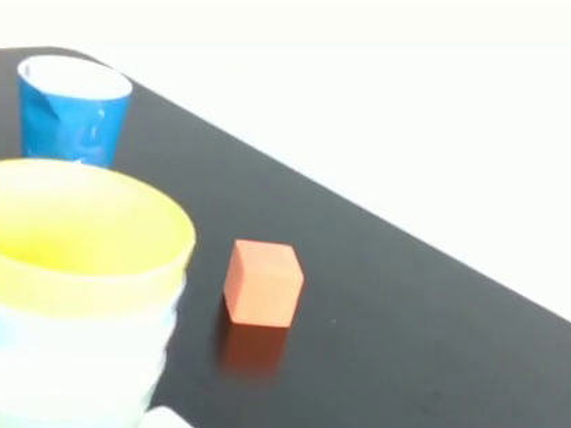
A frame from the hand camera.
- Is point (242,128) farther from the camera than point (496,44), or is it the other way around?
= point (242,128)
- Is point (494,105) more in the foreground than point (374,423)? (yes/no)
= No
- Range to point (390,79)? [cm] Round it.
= 61
